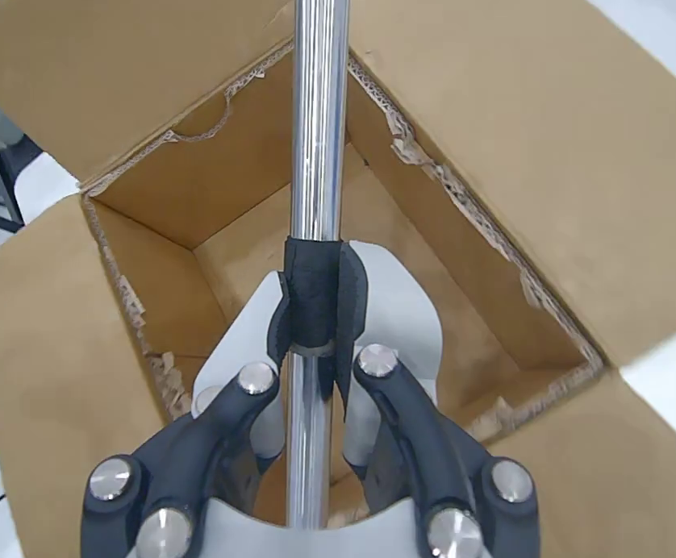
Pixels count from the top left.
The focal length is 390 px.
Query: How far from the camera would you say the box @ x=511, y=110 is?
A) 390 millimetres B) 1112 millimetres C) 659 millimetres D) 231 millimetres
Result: D) 231 millimetres
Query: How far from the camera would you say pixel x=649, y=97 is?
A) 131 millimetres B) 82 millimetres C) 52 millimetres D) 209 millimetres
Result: D) 209 millimetres
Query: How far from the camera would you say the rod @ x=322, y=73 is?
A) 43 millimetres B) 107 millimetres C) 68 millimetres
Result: B) 107 millimetres
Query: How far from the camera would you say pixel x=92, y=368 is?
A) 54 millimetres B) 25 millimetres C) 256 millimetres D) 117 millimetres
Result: C) 256 millimetres
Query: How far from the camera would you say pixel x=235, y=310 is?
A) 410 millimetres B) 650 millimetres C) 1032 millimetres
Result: A) 410 millimetres
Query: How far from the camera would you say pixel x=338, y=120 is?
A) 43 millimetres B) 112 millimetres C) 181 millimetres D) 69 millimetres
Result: B) 112 millimetres
